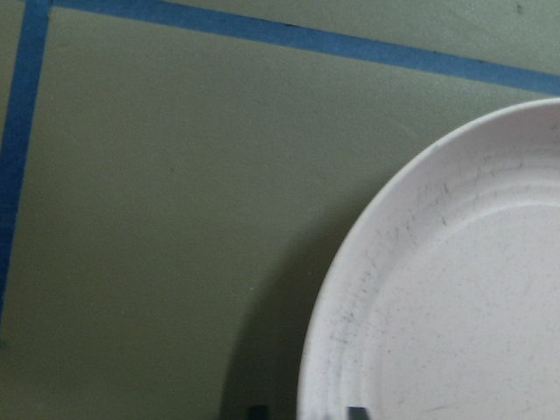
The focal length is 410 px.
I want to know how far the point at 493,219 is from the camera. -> 18.1 centimeters
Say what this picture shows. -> It shows part of a light-coloured plate on a dull greenish surface marked with blue tape.
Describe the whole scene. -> A pale, speckled plate sits on a plain greenish-grey surface and runs off the right side of the view. Strips of blue tape mark the surface along the top and the left. The light is dim, and the plate casts a soft shadow to its left.
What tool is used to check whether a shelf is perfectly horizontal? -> A spirit level
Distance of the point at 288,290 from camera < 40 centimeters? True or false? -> True
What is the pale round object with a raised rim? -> It is a plate.
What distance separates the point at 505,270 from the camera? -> 18.0 centimeters
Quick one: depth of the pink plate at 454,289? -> 17.7 centimeters
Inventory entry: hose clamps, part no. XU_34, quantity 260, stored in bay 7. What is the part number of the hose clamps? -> The part number is XU_34.
